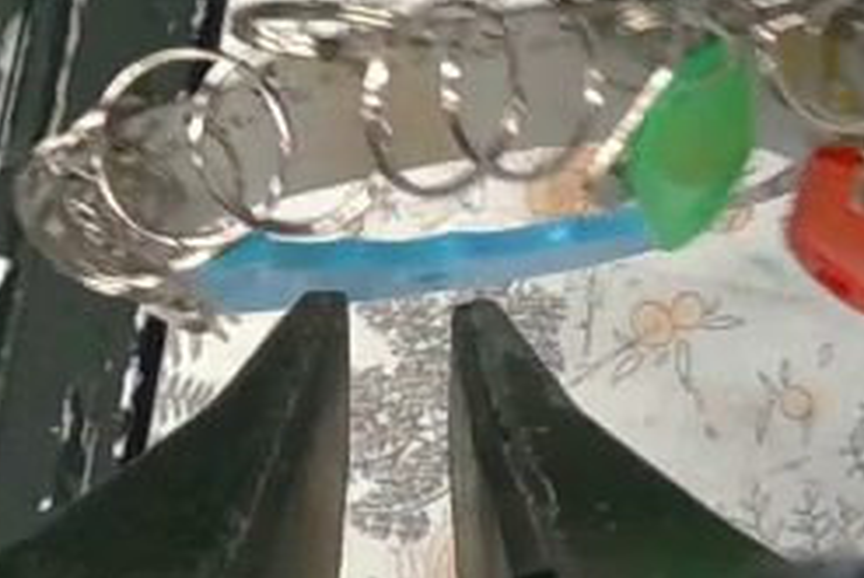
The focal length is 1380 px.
The length of the green key near 683,166 is about 0.9 inches.
Seen from the camera, the green key near 683,166 lies at a depth of 6.5 inches.
